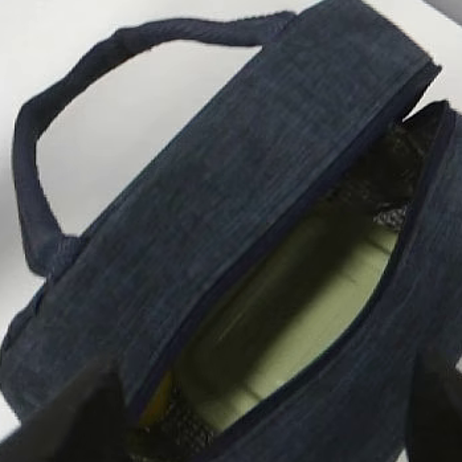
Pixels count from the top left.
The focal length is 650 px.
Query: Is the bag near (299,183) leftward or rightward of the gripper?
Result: right
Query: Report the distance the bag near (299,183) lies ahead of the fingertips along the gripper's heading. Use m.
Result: 0.12
